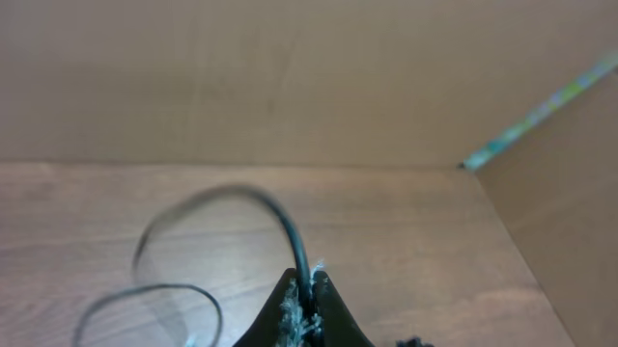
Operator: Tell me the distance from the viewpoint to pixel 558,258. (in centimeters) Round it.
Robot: 81 cm
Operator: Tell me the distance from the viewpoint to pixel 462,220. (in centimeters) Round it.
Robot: 89 cm
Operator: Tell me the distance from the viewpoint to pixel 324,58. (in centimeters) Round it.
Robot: 54 cm
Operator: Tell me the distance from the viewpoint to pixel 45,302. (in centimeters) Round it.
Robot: 46 cm
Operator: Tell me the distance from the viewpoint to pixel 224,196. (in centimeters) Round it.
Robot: 66 cm
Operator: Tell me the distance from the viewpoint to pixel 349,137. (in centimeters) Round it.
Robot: 74 cm
